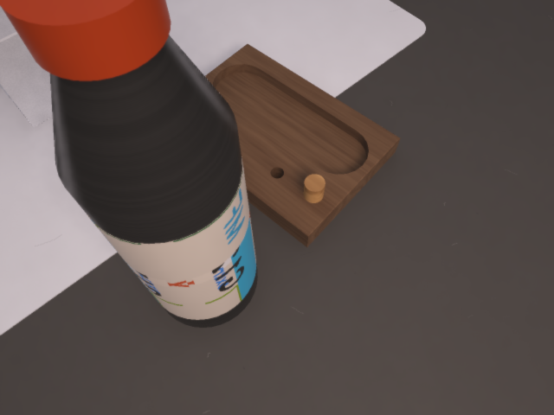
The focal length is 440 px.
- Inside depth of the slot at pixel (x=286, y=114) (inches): 0.3
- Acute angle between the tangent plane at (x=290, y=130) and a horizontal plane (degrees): 0
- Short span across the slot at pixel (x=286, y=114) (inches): 1.4
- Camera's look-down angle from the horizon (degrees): 61
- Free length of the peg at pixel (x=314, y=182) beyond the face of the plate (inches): 0.5
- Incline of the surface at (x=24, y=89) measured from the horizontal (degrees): 90
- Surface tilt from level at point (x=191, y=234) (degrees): 89
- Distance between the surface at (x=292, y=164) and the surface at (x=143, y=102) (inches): 6.0
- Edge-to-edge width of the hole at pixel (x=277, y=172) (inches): 0.3
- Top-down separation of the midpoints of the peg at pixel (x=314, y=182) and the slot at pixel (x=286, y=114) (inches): 2.2
